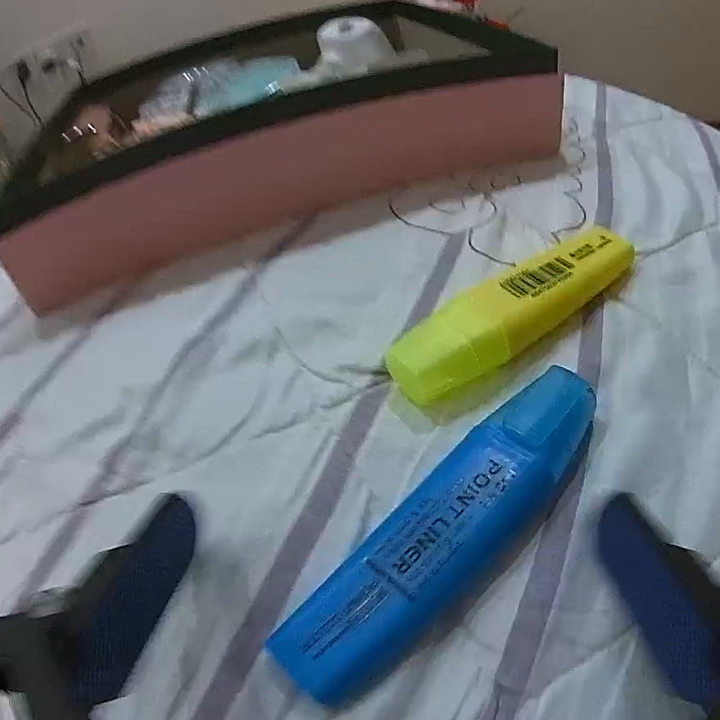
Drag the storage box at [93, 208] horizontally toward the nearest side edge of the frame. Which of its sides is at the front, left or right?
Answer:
left
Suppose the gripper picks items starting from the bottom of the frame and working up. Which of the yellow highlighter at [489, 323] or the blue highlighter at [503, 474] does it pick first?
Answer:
the blue highlighter
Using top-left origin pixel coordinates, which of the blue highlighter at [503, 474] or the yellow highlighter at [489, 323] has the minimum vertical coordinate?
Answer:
the yellow highlighter
